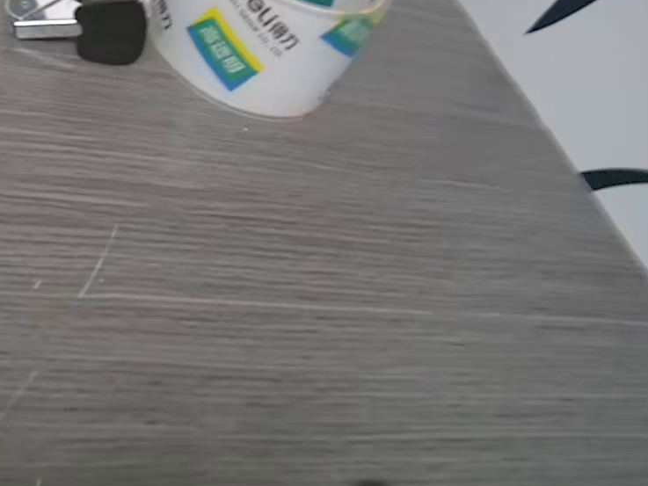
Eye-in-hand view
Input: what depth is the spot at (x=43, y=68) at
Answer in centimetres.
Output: approx. 19.8cm
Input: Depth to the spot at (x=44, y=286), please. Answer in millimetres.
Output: approx. 155mm
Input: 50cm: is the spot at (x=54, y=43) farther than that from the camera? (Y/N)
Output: N
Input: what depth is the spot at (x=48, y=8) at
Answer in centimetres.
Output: approx. 19.9cm
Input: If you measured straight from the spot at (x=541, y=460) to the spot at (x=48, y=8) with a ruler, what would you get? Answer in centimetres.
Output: approx. 21.7cm
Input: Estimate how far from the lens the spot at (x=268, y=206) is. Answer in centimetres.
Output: approx. 22.3cm
